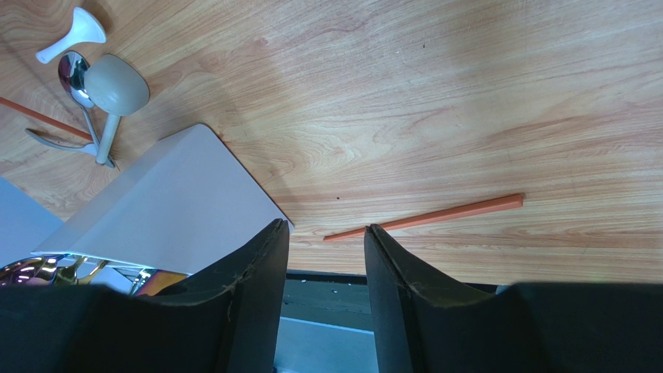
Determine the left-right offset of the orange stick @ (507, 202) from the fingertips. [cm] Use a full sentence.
Lining my fingers up with the orange stick @ (507, 202) takes a sideways move of 11.9 centimetres to the right.

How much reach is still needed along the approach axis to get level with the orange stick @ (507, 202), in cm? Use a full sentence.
The orange stick @ (507, 202) lies ahead of the gripper tips, along the gripper axis, by 4.9 centimetres.

